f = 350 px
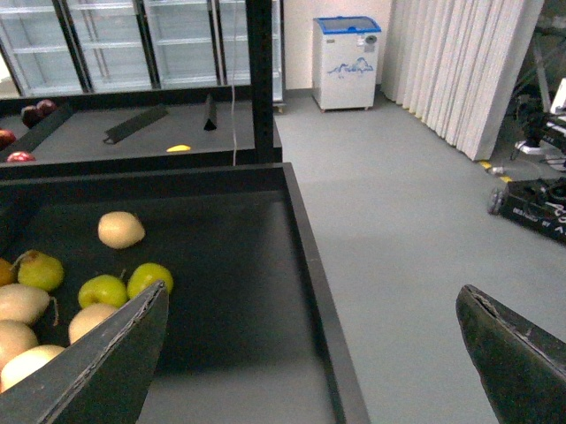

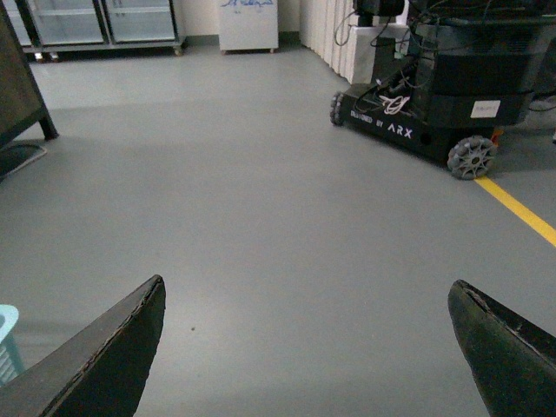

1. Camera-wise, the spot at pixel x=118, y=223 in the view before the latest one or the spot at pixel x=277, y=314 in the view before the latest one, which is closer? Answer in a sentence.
Between the spot at pixel x=118, y=223 in the view before the latest one and the spot at pixel x=277, y=314 in the view before the latest one, the one that comes first in depth is the spot at pixel x=277, y=314 in the view before the latest one.
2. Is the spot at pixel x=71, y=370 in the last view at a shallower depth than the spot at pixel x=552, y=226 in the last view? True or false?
True
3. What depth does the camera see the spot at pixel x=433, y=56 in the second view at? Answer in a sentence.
Along the camera's viewing axis, the spot at pixel x=433, y=56 in the second view is 108.7 cm out.
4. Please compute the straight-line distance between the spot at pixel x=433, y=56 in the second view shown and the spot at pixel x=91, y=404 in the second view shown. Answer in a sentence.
The Euclidean distance from the spot at pixel x=433, y=56 in the second view shown to the spot at pixel x=91, y=404 in the second view shown measures 126.5 cm.
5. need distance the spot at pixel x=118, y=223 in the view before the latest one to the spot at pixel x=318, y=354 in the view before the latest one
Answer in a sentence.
Between the spot at pixel x=118, y=223 in the view before the latest one and the spot at pixel x=318, y=354 in the view before the latest one, the distance is 49.0 cm.
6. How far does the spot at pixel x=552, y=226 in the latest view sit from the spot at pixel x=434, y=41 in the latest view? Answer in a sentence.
The vector from the spot at pixel x=434, y=41 in the latest view to the spot at pixel x=552, y=226 in the latest view has a length of 66.0 cm.
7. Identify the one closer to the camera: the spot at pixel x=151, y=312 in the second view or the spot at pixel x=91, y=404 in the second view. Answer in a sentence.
Looking at the spot at pixel x=151, y=312 in the second view and the spot at pixel x=91, y=404 in the second view, the camera sits closer to the spot at pixel x=91, y=404 in the second view.
